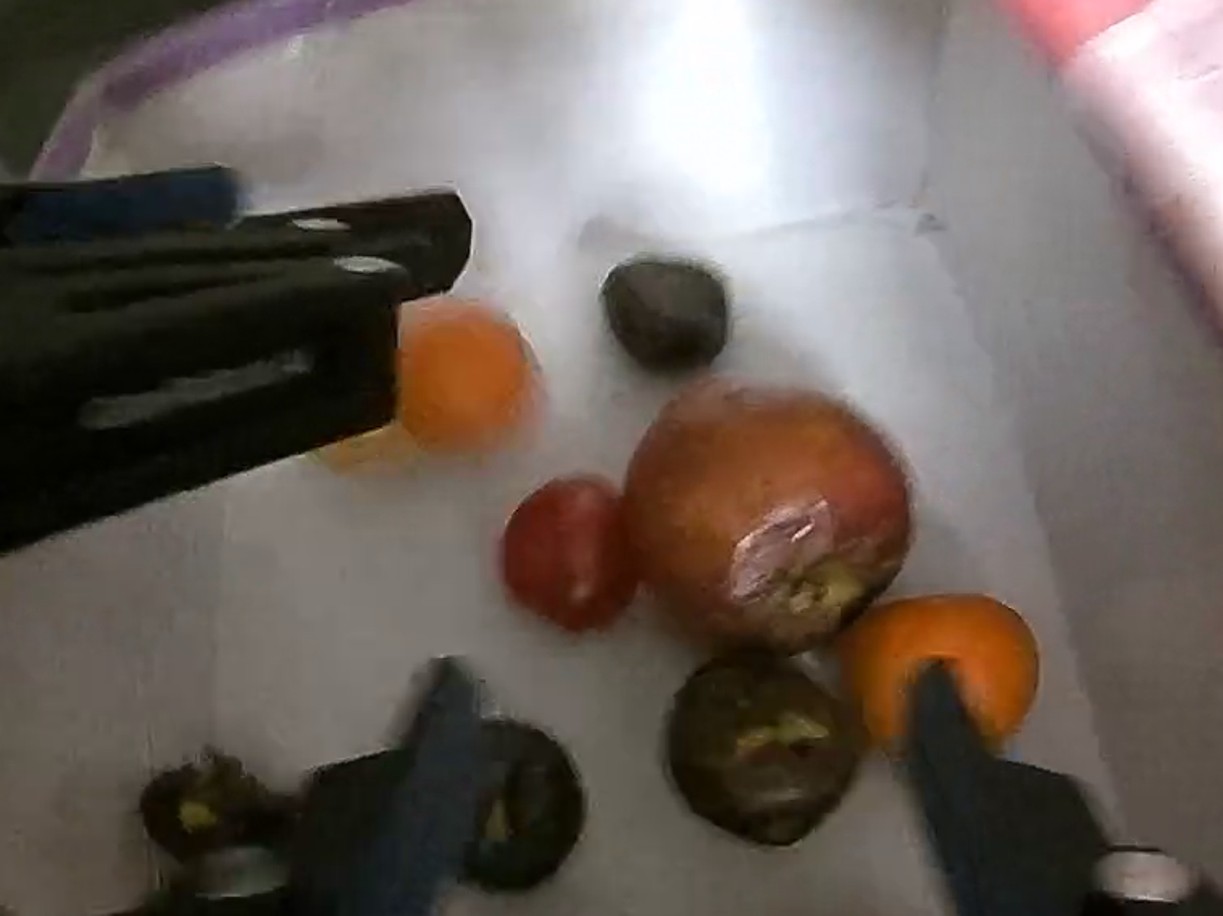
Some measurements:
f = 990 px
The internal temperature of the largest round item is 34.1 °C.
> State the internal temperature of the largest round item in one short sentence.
Its internal temperature is 34.1 °C.
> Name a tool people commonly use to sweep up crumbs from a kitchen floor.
A broom
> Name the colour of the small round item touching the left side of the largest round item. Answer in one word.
Red
> How far is the big reddish pomegranate @ (768, 518) away from the dark fruit @ (763, 744) (inches)? No need to be exact.
2 in
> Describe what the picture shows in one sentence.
Several round fruits or vegetables in red, orange and dark colours lie on a pale surface, with dark gripper fingers at the bottom and another dark mechanical part reaching in from the left.
> Would you say the dark fruit @ (763, 744) is wider than 4 in? (yes/no)
No
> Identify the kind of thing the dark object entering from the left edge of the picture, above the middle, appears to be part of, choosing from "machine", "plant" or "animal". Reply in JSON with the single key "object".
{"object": "machine"}
> please estimate depth for the big reddish pomegranate @ (768, 518)
Give it in inches. No need to be exact.
8 in
